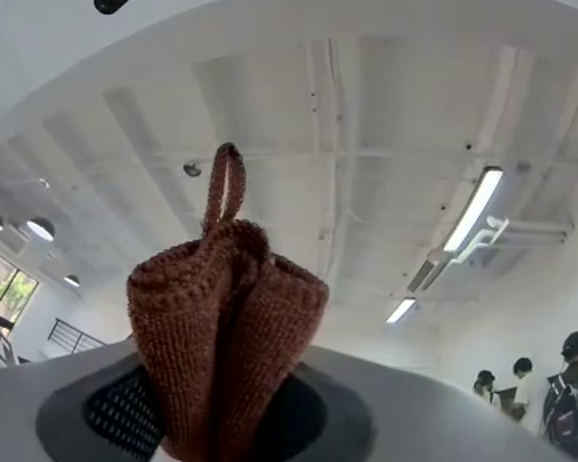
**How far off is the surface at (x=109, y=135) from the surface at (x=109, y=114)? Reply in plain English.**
40 cm or so.

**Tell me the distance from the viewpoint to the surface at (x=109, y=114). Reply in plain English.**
Its depth is about 244 cm.

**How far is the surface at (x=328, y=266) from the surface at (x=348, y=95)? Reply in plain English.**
Best guess: 333 cm.

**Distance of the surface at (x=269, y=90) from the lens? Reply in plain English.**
The depth is 227 cm.

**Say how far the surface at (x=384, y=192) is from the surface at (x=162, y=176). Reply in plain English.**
That's roughly 325 cm.

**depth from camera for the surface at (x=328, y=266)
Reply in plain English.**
Depth: 493 cm.

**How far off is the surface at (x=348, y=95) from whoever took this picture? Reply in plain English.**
Roughly 225 cm.

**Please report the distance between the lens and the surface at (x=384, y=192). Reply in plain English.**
Looks like 325 cm.

